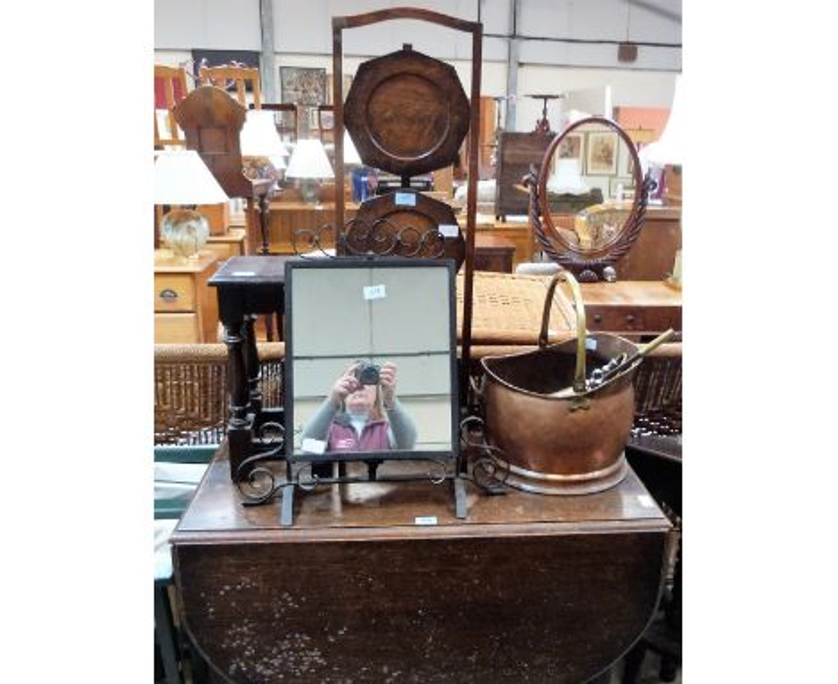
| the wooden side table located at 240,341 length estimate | 45 cm |
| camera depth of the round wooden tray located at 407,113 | 233 cm |
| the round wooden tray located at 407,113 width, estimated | 26 cm |
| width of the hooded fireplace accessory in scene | 33 cm |
